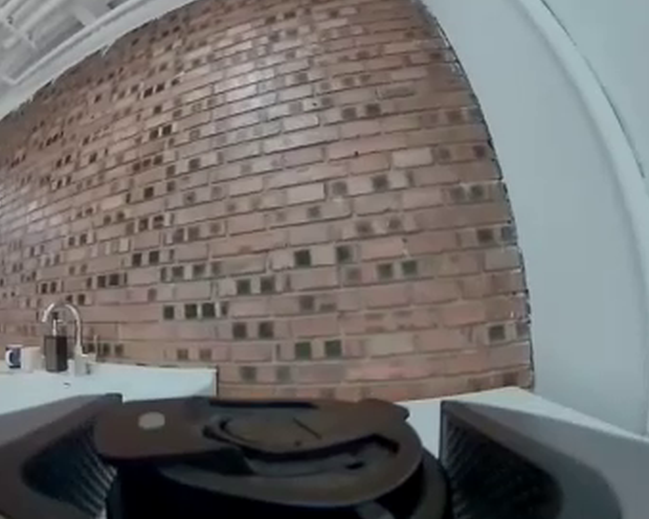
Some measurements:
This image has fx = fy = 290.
[request] Ranking the brick wall at (286, 203) and the spot at pixel (156, 37) by distance from the camera, which comes out farther?
[reply] spot at pixel (156, 37)
[request] The spot at pixel (2, 248) is how far from the camera in millimeters?
[reply] 977
[request] Is the spot at pixel (469, 23) nearer to the camera than the spot at pixel (94, 303), or the other way round?
[reply] spot at pixel (469, 23)
[request] Report the depth value at the spot at pixel (251, 31). In millimeters, please.
[reply] 953
[request] 1300 mm: is the spot at pixel (232, 205) farther than that from the camera?
[reply] nope
[request] What distance is the spot at pixel (376, 133) from the camera at in millimeters?
[reply] 811
